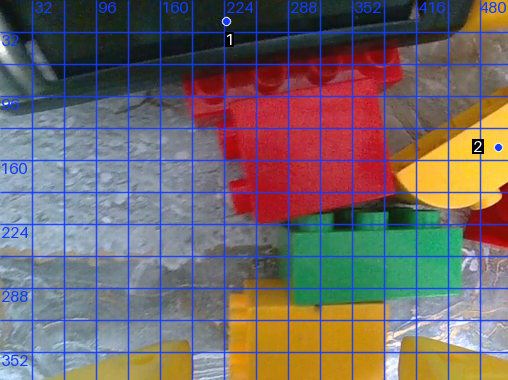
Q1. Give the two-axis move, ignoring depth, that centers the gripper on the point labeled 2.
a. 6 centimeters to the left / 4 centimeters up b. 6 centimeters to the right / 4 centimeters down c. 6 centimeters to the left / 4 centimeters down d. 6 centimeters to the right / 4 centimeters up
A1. d

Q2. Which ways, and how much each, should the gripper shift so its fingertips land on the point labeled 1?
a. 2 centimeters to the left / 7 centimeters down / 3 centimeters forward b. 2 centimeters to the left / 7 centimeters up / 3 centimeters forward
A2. b

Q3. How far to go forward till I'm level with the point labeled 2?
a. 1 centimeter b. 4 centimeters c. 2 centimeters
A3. b

